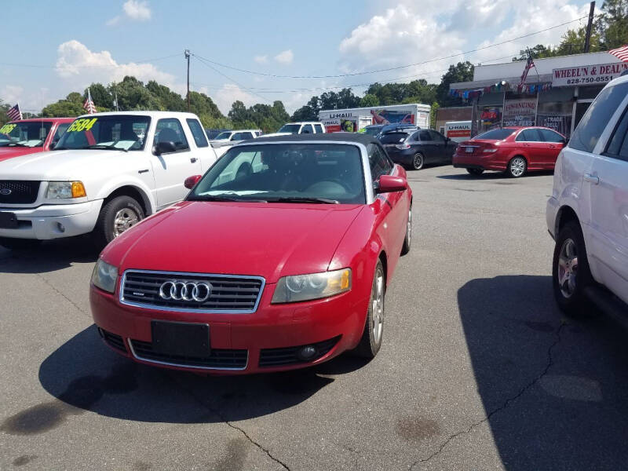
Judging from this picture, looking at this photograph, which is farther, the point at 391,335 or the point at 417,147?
the point at 417,147

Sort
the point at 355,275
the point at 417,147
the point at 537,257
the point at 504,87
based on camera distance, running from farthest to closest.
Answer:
the point at 504,87 > the point at 417,147 > the point at 537,257 > the point at 355,275

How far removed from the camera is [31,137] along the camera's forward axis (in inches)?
390

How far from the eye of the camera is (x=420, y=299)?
190 inches

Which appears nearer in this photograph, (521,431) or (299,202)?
(521,431)

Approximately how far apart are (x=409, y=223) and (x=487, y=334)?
2.64 meters

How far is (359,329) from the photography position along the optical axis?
3129 mm

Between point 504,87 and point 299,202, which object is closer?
point 299,202

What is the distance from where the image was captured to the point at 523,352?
3.67m

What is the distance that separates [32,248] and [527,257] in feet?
22.4

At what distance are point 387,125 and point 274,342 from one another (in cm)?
2123

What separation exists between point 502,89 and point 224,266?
2334cm

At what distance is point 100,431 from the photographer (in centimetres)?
278

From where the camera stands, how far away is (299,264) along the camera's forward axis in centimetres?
294

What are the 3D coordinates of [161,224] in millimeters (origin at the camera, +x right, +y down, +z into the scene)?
(-1127, -84, 3646)

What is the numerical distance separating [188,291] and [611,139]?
3.27 metres

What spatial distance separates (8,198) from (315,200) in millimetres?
4186

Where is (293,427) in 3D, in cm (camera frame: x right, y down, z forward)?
(-11, 109, 280)

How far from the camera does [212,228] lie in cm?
343

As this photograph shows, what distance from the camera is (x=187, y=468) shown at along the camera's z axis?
2.47m

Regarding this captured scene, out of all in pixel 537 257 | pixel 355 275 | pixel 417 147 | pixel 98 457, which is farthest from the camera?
pixel 417 147

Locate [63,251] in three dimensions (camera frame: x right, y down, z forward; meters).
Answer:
(-3.53, 0.23, 6.98)

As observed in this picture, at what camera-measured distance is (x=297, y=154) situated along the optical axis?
4.48m
